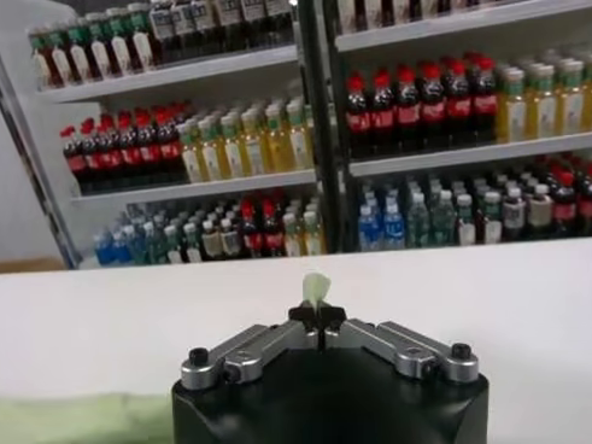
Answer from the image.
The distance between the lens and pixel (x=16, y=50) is 141.3 cm.
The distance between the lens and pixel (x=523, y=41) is 131.1 cm.
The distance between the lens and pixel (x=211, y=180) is 134.1 cm.
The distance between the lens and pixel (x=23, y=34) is 144.3 cm.
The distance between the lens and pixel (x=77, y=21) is 126.9 cm.
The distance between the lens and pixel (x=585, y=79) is 106.0 cm.
